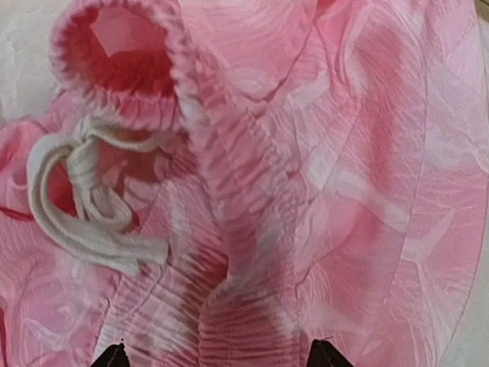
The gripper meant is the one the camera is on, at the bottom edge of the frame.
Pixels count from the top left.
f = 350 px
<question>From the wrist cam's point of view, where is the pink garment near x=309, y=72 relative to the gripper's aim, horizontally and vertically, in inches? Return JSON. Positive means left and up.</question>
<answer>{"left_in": -1, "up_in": 3}</answer>
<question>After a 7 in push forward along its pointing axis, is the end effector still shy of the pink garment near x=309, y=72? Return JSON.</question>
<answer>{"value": false}</answer>
